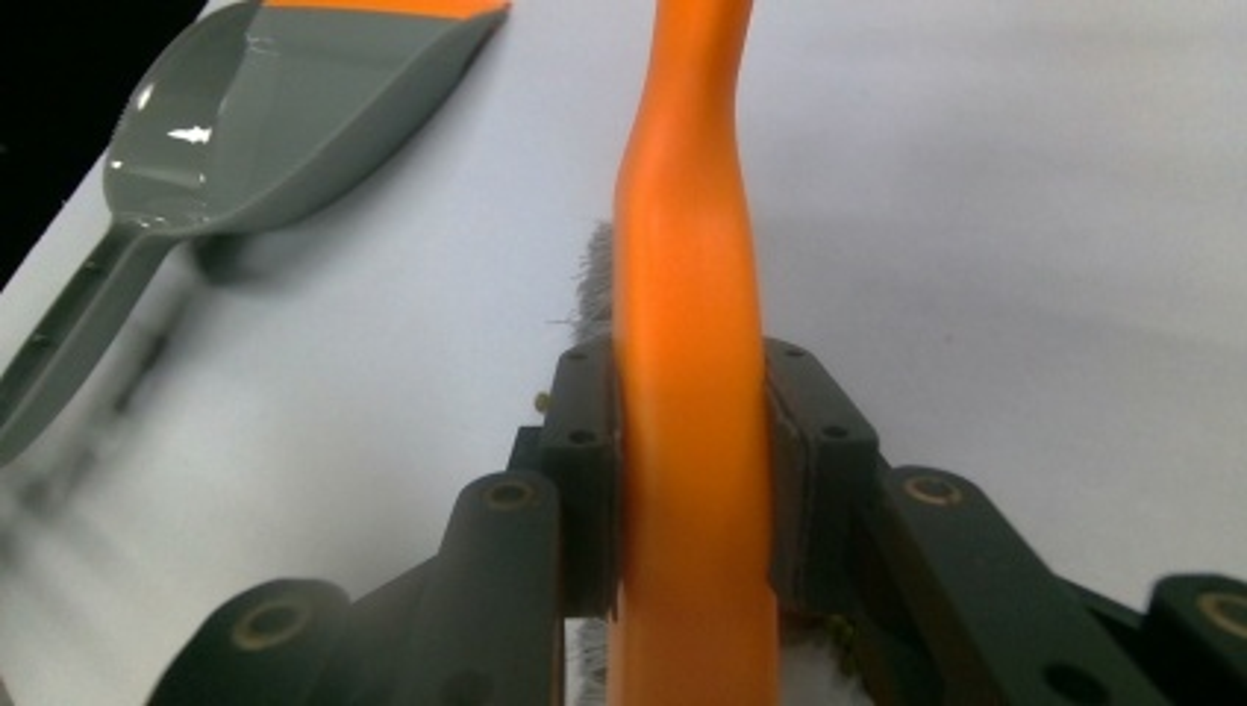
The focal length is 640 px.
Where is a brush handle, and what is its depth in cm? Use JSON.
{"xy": [695, 633], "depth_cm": 7.8}
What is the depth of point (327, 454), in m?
0.213
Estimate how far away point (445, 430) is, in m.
0.196
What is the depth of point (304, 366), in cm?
23.3
